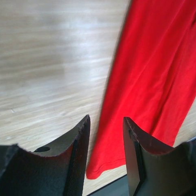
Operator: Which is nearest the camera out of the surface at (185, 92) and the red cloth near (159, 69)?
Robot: The red cloth near (159, 69).
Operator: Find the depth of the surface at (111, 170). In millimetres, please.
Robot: 336 millimetres.
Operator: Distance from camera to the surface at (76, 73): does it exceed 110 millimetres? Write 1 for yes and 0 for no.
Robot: 1
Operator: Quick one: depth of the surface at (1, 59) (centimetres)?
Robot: 15.9 centimetres.
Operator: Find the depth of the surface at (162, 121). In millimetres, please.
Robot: 321 millimetres.
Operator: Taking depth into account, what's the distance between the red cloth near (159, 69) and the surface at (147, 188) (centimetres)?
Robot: 22.3 centimetres.
